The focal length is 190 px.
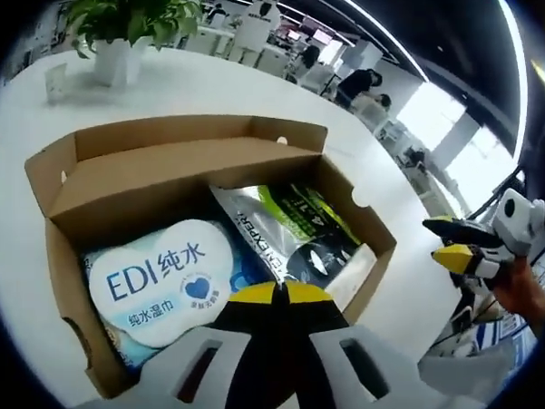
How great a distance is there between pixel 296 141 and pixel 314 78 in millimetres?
2893

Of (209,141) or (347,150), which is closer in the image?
(209,141)

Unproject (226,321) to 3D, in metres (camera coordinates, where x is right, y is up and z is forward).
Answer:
(-0.020, -0.052, 0.072)

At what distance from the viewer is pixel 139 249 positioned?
10.4cm

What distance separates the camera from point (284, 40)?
4075 millimetres

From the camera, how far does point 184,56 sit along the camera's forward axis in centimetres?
56.9

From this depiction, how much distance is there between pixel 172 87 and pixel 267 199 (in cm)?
41.2

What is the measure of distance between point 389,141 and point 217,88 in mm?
4876

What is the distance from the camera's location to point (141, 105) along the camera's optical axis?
276mm

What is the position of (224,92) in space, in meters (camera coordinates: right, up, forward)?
(-0.131, 0.303, 0.447)

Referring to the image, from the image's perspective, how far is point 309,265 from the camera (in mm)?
153

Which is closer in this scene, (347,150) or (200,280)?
(200,280)

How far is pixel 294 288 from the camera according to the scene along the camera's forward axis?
0.329ft

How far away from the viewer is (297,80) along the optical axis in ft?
7.822

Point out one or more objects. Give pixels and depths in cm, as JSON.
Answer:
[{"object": "open shoe box", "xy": [158, 170], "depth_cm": 12.8}]

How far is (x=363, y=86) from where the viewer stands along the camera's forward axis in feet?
7.607

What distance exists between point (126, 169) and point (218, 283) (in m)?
0.122

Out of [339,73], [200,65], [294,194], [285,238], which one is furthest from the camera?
[339,73]
